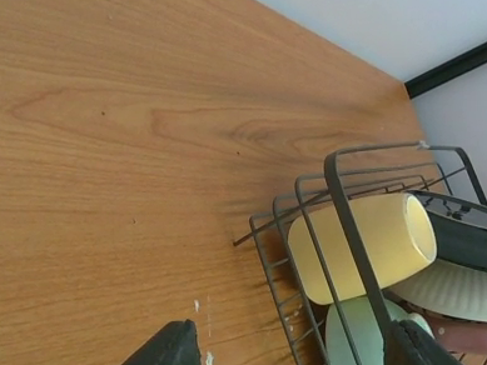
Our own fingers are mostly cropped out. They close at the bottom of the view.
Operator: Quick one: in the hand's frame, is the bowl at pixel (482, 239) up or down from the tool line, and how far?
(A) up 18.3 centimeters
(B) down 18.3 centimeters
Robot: B
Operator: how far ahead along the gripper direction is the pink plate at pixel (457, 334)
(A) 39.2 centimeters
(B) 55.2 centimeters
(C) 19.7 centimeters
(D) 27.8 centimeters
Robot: D
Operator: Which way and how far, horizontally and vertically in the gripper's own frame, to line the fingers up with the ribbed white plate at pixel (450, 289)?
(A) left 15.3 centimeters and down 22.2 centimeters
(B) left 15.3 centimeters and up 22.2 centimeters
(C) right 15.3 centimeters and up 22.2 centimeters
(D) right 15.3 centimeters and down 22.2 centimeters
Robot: D
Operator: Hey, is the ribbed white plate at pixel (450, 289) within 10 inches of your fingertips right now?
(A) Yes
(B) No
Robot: B
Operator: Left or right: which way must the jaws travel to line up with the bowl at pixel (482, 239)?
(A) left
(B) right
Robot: B
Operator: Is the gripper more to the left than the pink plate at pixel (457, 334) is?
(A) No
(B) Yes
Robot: B
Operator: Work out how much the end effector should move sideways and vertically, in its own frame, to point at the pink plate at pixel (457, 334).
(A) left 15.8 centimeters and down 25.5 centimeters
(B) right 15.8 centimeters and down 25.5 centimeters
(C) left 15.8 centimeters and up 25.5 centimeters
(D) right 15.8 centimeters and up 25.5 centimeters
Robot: B
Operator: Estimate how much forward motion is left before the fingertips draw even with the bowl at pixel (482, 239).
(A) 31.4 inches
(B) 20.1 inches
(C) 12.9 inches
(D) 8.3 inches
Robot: C
